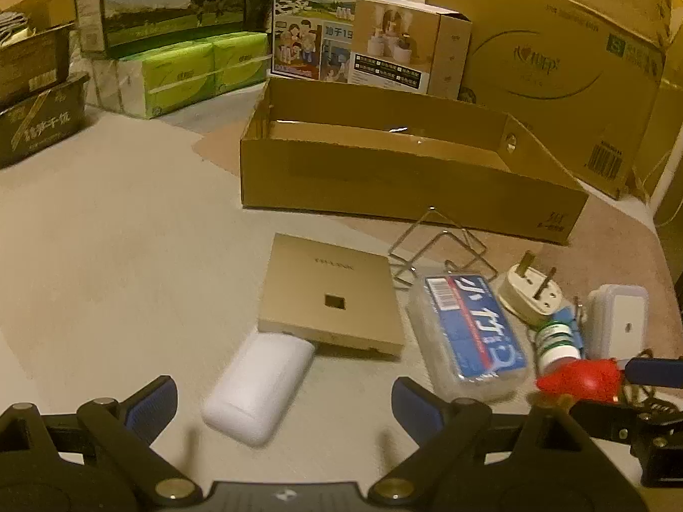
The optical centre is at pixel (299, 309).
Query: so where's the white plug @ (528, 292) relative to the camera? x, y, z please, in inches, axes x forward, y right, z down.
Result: (9.4, 7.2, 0.1)
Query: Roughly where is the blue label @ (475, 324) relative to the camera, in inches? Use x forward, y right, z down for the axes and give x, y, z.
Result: (7.9, 4.4, 0.8)
